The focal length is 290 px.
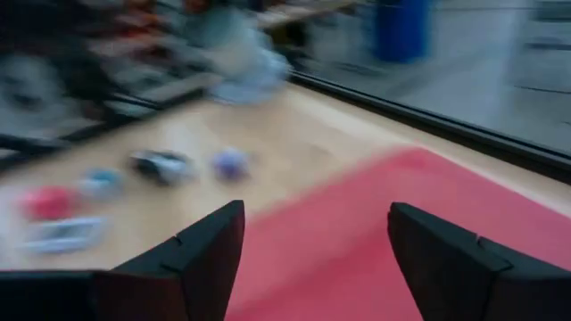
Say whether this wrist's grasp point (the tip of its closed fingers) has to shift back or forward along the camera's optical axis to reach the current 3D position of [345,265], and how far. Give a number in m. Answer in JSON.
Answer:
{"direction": "forward", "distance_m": 0.120}

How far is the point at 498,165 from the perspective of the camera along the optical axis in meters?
0.289

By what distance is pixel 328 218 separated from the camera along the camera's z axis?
0.902 feet

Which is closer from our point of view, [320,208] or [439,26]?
[320,208]

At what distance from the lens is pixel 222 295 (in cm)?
8.2

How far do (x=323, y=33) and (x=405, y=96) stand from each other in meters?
1.981

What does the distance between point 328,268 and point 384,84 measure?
103.80 inches

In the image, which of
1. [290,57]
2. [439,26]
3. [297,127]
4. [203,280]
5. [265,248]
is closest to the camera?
[203,280]

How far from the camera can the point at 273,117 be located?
1.625ft

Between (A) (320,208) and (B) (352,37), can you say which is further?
(B) (352,37)

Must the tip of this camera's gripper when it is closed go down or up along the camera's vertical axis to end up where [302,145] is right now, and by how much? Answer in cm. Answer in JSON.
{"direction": "up", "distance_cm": 4.0}

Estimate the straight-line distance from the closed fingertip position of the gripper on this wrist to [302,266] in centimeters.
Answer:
14.4

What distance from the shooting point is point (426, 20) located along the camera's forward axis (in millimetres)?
2820

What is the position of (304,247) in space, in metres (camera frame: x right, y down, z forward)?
(0.016, 0.075, 0.252)

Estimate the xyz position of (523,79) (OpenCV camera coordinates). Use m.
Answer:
(1.809, -0.626, 2.173)

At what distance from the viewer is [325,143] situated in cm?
39.3

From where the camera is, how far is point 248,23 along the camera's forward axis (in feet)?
1.613

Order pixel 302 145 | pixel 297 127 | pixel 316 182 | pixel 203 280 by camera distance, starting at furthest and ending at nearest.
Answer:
1. pixel 297 127
2. pixel 302 145
3. pixel 316 182
4. pixel 203 280

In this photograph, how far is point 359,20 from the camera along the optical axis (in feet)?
9.377

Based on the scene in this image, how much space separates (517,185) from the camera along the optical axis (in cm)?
26.0

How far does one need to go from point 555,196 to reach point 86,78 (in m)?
0.680

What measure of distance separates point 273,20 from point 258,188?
2.121 metres

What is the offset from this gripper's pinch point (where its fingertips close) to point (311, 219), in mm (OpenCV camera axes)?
(14, 38, 169)

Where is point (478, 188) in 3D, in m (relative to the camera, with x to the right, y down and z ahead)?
(0.139, 0.020, 0.207)

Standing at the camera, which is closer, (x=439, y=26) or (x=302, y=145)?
(x=302, y=145)

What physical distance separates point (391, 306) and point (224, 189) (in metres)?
0.221

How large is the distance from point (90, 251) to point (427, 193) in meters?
0.336
